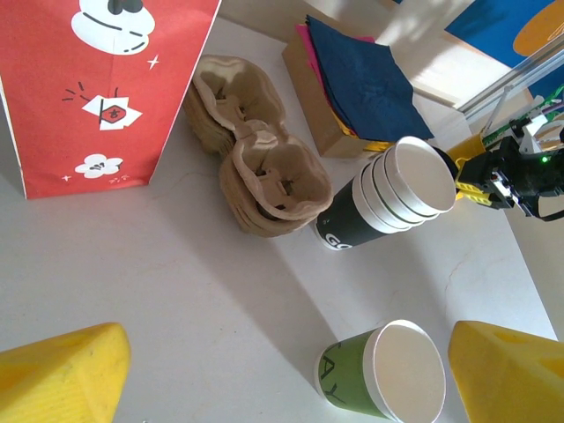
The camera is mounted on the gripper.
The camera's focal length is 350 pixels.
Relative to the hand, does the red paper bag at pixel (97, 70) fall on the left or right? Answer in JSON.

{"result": "left"}

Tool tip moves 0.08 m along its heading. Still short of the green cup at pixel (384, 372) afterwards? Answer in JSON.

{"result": true}

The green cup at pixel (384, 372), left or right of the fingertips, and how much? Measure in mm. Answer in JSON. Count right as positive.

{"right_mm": 88}

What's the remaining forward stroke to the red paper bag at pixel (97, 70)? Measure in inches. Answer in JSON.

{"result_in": 5.9}

